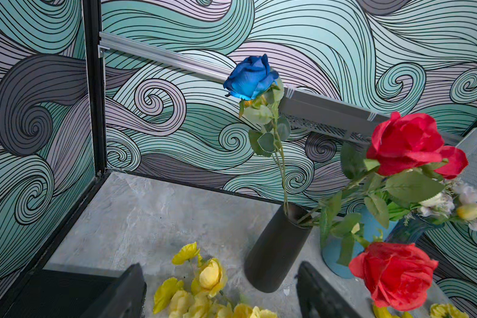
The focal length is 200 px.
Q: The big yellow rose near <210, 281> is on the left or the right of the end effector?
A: Left
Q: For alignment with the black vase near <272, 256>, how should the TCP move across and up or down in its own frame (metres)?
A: Right: 0.116 m, down: 0.299 m
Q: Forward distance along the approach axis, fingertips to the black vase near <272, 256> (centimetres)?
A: 23.8 cm
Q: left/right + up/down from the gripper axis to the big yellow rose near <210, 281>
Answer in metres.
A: Left: 0.020 m, down: 0.335 m
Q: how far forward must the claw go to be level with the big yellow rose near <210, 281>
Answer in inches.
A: 8.2 in
